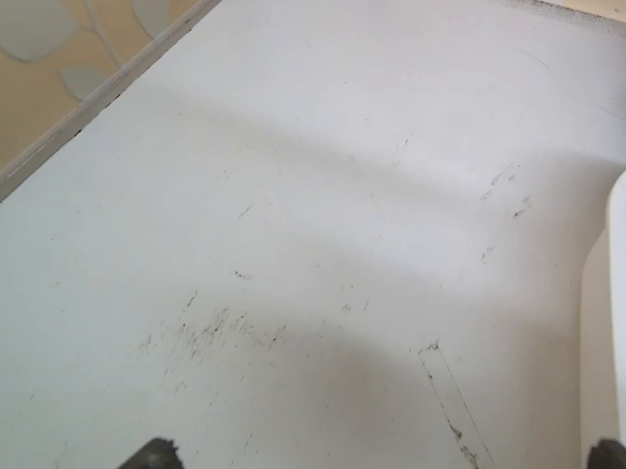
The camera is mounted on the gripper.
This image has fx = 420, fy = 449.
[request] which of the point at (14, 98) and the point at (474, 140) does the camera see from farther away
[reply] point at (14, 98)
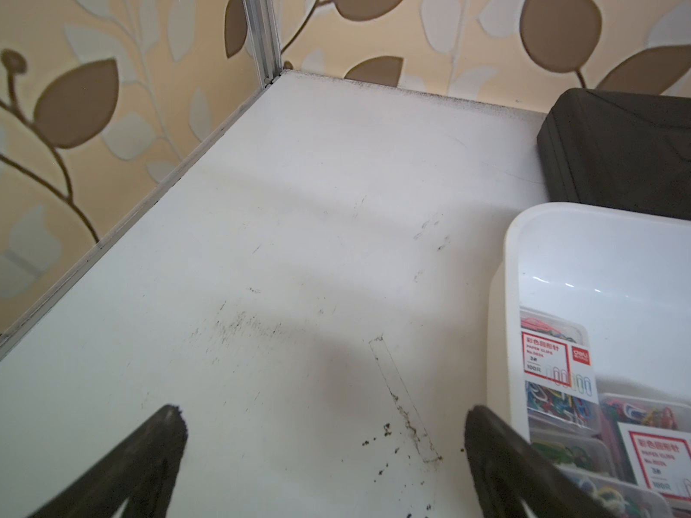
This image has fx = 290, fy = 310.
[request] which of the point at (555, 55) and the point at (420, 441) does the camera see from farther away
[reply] point at (555, 55)
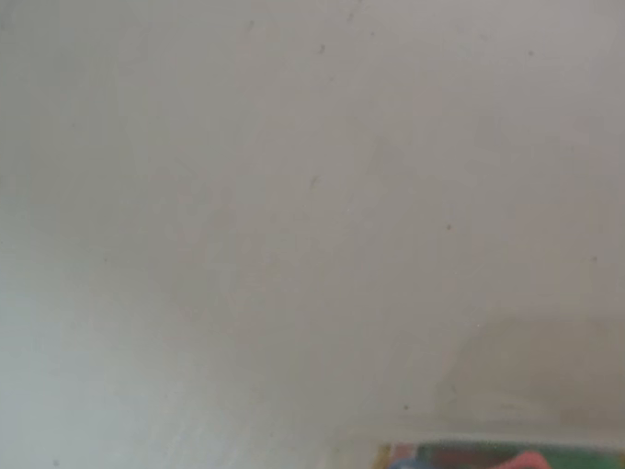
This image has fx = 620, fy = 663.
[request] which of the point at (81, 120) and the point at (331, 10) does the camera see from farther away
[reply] point at (81, 120)
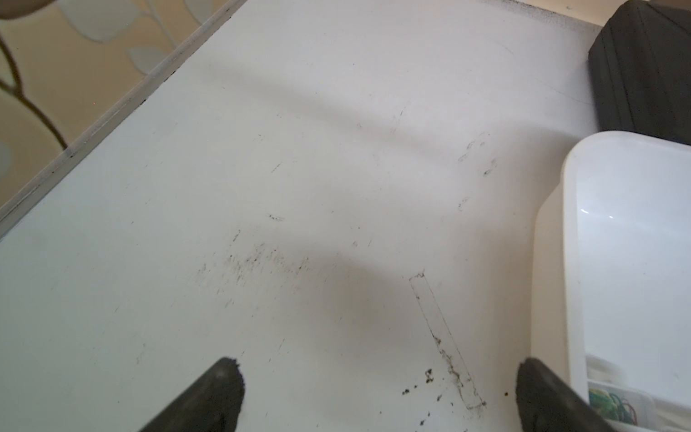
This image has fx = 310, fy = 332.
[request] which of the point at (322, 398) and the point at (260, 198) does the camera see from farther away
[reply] point at (260, 198)
